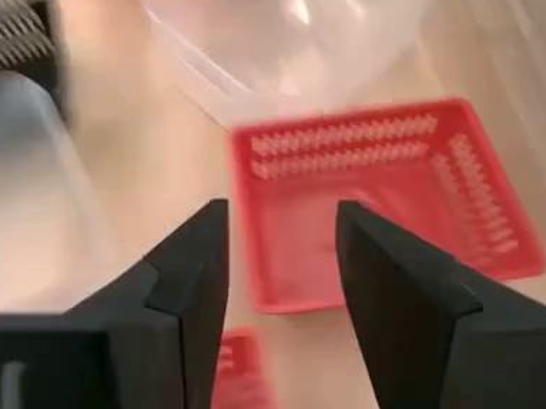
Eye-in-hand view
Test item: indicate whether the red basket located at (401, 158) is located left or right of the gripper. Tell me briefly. Pretty sure it's right.
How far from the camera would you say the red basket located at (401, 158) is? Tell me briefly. Around 33.4 cm.
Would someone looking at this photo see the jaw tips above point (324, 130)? No.
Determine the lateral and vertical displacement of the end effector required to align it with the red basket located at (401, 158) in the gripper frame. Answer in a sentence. Move the gripper 11.2 cm to the right and 6.4 cm down.
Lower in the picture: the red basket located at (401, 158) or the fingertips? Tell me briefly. In the picture, the fingertips appear lower than the red basket located at (401, 158).
